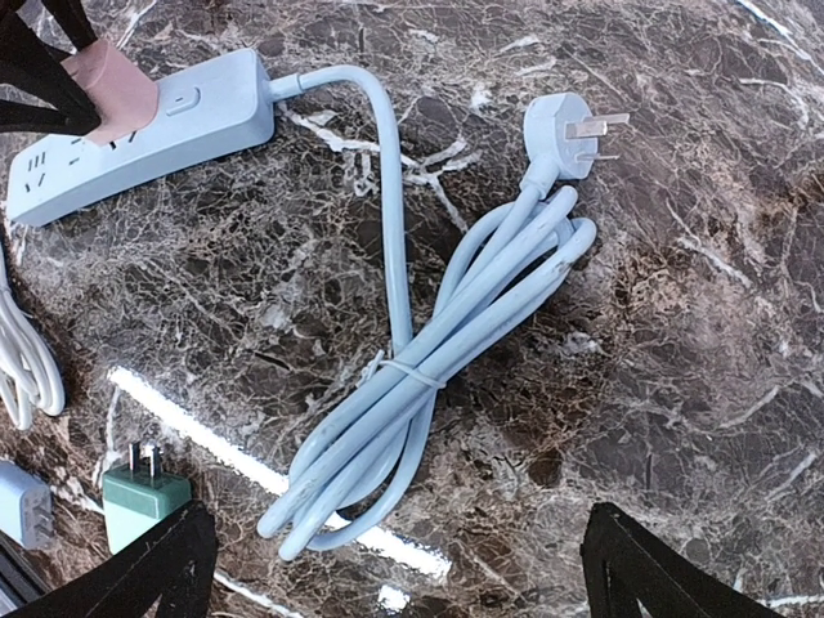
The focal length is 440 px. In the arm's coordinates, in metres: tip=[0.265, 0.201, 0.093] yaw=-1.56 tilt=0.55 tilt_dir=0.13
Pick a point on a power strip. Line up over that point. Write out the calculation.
Power strip: at (180, 128)
Spot straight below the gripper: (415, 463)
Offset right in the image ≈ -0.104 m
Offset up in the image ≈ 0.141 m
Image right, in the arm's axes = (cos(yaw), sin(yaw)) = (cos(-1.56), sin(-1.56)) = (0.011, -1.000)
Image up, in the arm's axes = (-sin(yaw), cos(yaw)) = (1.000, 0.011)
Move = offset right * image right + offset up * image up = -0.104 * (0.011, -1.000) + 0.141 * (1.000, 0.011) = (0.140, 0.106) m
Target = tip + move = (0.265, 0.201) + (0.140, 0.106) = (0.405, 0.307) m
Length of the move = sqrt(0.140^2 + 0.106^2) = 0.176 m
Lined up already (within 0.02 m)? 0.176 >= 0.02, so no
